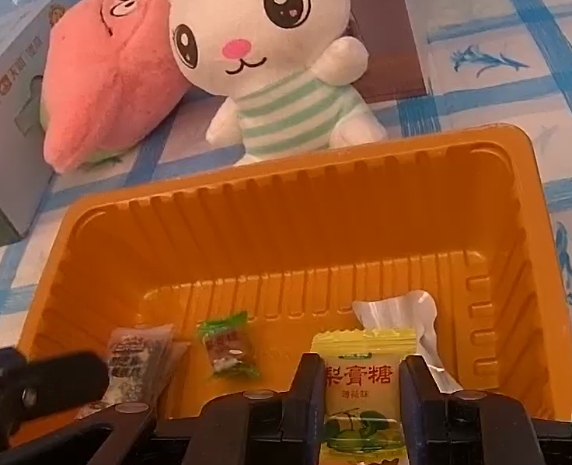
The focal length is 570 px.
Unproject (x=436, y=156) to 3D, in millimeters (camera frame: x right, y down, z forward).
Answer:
(72, -37, 274)

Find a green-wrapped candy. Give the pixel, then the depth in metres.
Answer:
(228, 347), 0.304 metres

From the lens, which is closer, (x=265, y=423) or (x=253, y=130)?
(x=265, y=423)

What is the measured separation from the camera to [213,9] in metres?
0.326

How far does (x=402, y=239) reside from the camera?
0.310 m

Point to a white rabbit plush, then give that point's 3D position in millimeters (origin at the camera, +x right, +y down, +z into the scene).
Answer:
(270, 59), at (-10, -100, 327)

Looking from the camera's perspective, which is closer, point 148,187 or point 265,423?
point 265,423

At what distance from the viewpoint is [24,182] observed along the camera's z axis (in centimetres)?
48.9

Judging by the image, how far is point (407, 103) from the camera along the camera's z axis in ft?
1.378

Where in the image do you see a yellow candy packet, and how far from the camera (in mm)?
(364, 393), 127 mm

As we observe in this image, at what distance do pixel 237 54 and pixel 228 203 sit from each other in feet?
0.293

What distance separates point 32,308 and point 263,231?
141 millimetres

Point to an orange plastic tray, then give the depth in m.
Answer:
[286, 199], 0.308 m

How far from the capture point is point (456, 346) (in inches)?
10.83

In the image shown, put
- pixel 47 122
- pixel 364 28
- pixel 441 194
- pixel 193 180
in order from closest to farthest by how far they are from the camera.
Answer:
pixel 441 194, pixel 193 180, pixel 364 28, pixel 47 122

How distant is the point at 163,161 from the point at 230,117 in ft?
0.429

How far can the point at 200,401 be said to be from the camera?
12.04 inches

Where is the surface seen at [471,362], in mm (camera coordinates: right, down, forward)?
(89, 63, 266)

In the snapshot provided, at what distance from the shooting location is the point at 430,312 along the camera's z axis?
0.281 m

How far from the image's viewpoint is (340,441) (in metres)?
0.125

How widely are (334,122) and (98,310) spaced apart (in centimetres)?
18.1
